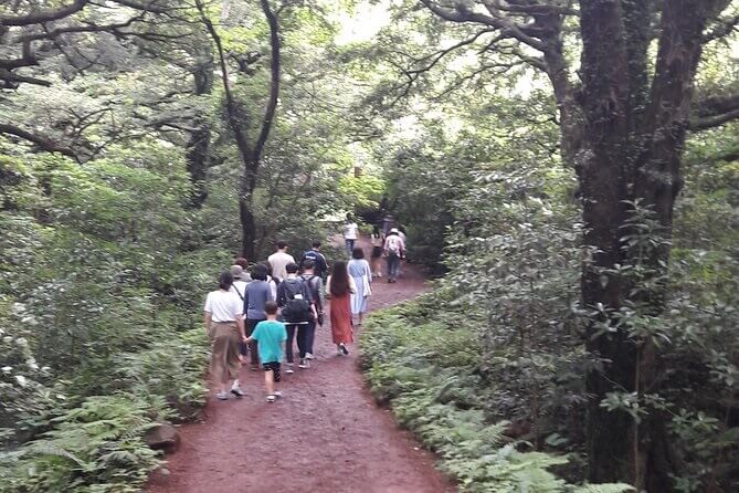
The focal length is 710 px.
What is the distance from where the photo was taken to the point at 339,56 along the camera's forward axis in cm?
1634

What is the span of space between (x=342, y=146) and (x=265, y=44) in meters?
3.46

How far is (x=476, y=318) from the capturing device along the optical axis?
34.1 feet

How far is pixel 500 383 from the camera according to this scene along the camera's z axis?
29.9ft

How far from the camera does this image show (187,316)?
1392 cm

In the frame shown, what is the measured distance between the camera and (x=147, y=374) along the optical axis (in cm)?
916

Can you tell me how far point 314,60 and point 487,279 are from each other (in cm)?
1245

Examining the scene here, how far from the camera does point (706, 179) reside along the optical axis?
8938mm

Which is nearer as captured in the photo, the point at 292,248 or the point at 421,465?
the point at 421,465

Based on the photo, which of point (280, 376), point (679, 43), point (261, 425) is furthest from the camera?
point (280, 376)

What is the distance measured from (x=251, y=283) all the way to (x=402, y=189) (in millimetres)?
13845

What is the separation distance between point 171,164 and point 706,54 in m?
12.0

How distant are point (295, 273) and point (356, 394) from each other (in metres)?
2.24

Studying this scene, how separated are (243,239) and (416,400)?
1024 cm

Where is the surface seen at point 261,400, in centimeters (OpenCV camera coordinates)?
(-149, 212, 974)

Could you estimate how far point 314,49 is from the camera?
1955 centimetres

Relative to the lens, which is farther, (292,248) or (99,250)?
(292,248)

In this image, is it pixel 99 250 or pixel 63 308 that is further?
pixel 99 250

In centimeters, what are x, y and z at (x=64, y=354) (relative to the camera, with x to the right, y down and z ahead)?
(-406, 143, 943)

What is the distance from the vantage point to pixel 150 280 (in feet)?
47.6

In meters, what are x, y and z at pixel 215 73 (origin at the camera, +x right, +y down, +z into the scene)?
(-4.65, -5.24, 21.48)

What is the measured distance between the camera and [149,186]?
14875 millimetres

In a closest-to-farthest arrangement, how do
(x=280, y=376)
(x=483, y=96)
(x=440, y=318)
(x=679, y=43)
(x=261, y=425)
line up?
(x=679, y=43) < (x=261, y=425) < (x=280, y=376) < (x=440, y=318) < (x=483, y=96)
